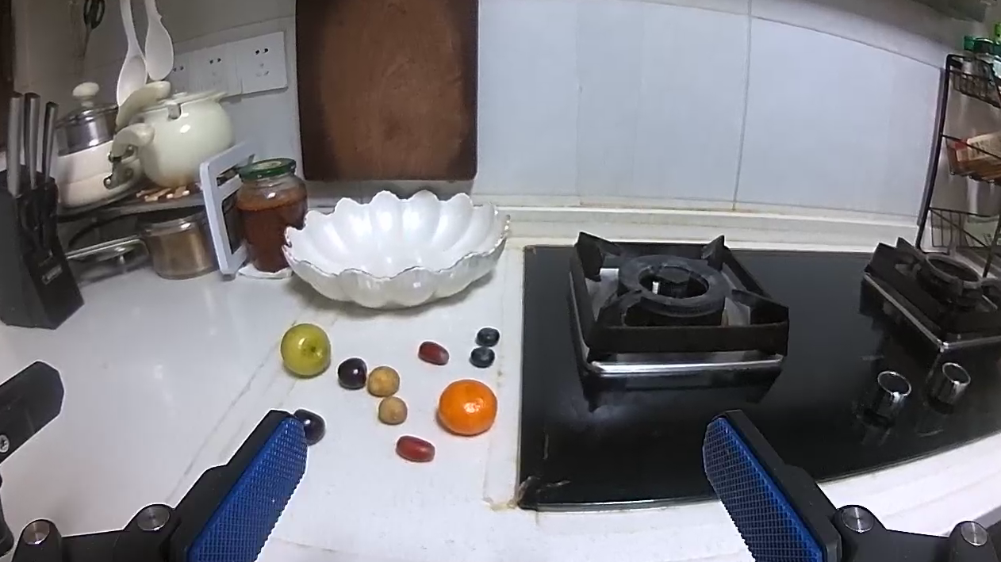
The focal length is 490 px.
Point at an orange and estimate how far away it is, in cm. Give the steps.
Pixel: (468, 406)
Edge pixels: (436, 408), (496, 408)
Span in the image = 496 - 436 = 60 px
True span ≈ 4.6 cm
Distance = focal length · true span / span in the image = 490 · 4.6 / 60 = 37.6 cm
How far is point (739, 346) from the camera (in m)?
0.407
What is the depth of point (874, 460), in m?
0.290
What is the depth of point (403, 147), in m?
0.667
